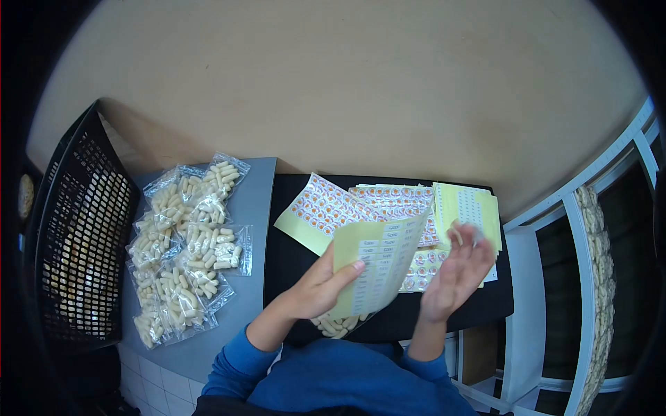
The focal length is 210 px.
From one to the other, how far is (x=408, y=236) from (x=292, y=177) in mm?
359

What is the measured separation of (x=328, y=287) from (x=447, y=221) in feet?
1.311

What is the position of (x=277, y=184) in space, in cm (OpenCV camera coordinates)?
(-16.0, -8.0, 48.6)

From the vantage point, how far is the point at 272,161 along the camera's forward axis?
1.447 ft

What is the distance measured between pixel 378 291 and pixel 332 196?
0.279 metres

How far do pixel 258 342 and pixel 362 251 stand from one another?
0.172 meters

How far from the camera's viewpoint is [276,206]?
47.7cm

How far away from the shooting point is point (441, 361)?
0.872ft

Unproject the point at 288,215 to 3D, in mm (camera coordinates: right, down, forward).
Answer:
(-126, -7, 470)

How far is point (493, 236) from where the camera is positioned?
48.9 centimetres

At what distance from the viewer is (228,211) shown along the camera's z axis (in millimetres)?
385

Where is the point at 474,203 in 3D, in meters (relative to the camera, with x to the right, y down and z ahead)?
(0.360, -0.042, 0.512)

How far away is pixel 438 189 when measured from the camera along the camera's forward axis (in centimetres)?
50.9

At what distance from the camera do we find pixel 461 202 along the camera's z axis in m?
0.508

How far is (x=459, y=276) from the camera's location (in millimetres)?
213

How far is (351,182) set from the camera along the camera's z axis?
0.492 metres
